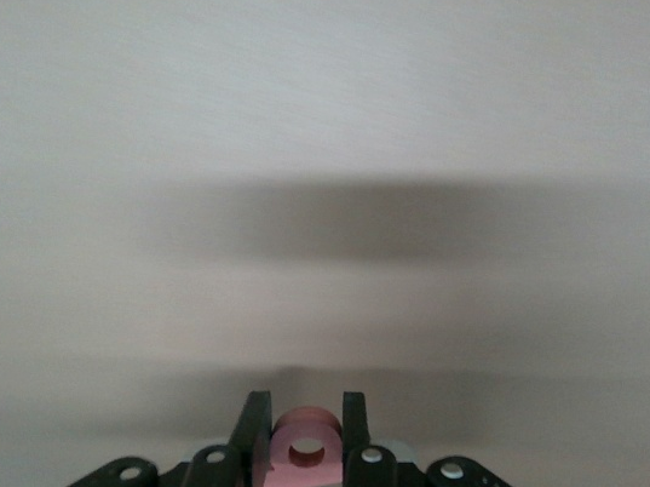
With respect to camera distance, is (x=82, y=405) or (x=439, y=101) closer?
(x=439, y=101)

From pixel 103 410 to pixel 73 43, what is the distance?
0.472 ft

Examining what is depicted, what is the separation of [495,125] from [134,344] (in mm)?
161

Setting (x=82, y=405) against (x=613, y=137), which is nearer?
(x=613, y=137)

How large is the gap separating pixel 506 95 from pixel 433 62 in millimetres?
28

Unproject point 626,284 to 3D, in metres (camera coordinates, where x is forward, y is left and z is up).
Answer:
(0.171, -0.112, -0.015)

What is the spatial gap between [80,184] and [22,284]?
0.159 feet

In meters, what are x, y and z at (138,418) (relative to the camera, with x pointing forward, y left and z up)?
(0.196, 0.077, -0.073)

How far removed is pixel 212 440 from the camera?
0.641 ft

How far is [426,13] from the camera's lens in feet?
0.517

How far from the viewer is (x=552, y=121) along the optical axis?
0.530 ft

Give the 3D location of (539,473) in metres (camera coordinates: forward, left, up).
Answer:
(0.188, -0.087, -0.093)

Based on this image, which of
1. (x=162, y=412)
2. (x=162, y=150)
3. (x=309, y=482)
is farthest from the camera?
(x=162, y=412)

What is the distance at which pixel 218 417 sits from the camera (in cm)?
19.3

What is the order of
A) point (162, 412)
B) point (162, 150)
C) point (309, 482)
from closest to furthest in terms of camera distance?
point (309, 482), point (162, 150), point (162, 412)

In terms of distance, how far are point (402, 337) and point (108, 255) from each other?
11.8cm

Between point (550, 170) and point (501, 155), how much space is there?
0.060 ft

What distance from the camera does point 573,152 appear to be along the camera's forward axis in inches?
6.42

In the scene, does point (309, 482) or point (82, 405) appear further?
point (82, 405)

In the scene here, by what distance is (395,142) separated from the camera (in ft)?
0.547

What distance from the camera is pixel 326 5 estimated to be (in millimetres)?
159

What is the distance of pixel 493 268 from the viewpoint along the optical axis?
173 mm

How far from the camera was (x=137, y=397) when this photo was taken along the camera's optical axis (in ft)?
0.636
